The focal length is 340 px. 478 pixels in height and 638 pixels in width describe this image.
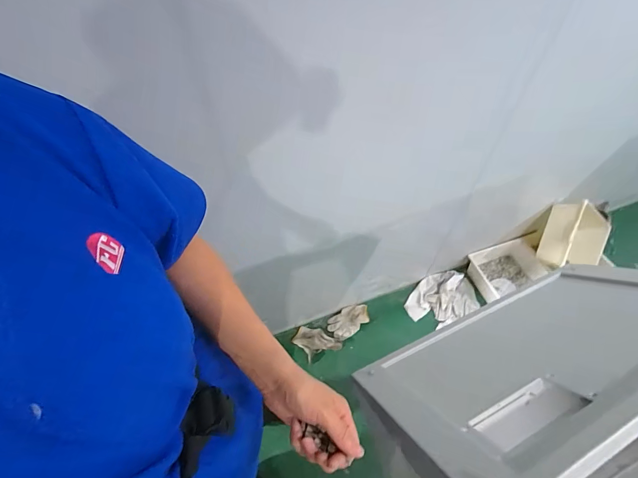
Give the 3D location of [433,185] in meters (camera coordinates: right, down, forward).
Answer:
(0.287, -0.134, 0.859)

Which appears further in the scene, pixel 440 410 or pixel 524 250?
pixel 524 250

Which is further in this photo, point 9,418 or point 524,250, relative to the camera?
point 524,250

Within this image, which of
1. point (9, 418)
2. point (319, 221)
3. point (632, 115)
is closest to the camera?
point (9, 418)

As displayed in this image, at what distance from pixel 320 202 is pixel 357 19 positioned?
1.425ft

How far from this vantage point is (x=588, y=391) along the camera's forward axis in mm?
400

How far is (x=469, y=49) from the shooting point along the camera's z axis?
0.579 meters

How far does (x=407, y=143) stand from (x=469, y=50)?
239 millimetres

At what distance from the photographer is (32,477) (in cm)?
16.9

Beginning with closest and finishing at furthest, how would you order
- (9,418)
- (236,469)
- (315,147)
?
(9,418)
(236,469)
(315,147)

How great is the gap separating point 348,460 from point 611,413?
277 mm

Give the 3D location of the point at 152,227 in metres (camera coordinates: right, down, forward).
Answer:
(-0.147, -0.010, 0.302)

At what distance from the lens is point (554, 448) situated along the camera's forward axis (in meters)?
0.336

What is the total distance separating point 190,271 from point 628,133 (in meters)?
1.527

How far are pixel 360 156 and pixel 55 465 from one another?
76.1cm

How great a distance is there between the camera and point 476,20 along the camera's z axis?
0.523 m

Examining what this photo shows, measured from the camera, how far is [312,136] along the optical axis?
31.33 inches

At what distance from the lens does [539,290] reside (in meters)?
0.659

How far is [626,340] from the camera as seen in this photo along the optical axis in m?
0.459

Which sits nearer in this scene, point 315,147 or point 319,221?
point 315,147

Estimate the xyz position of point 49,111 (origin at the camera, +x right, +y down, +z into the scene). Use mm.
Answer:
(-170, -81, 215)

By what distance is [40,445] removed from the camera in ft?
0.568

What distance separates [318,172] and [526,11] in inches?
19.56
